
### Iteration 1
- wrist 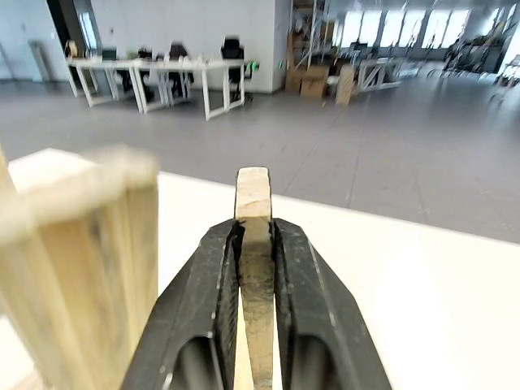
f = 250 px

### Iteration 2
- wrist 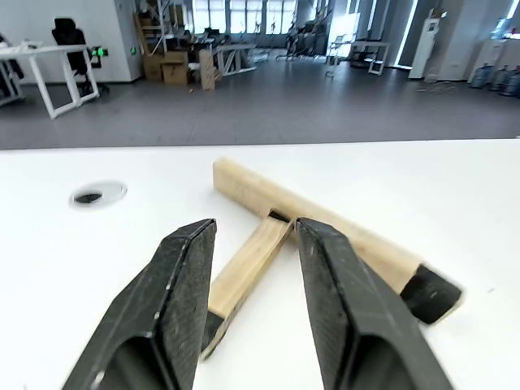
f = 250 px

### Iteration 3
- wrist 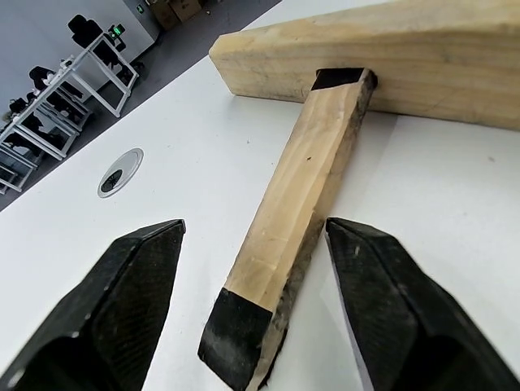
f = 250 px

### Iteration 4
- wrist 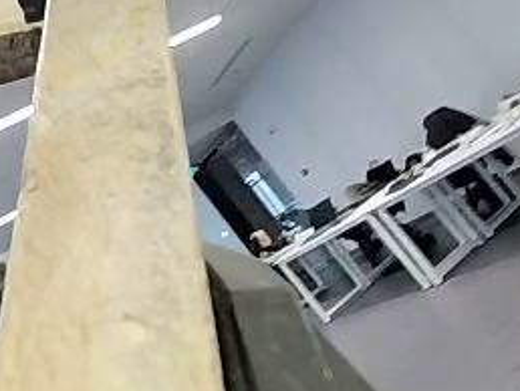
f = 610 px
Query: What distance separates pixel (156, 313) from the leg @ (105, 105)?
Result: 1.4 inches
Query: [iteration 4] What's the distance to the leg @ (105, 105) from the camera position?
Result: 3.4 inches
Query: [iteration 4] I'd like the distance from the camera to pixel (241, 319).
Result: 2.6 inches
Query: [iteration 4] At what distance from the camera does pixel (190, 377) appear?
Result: 2.5 inches
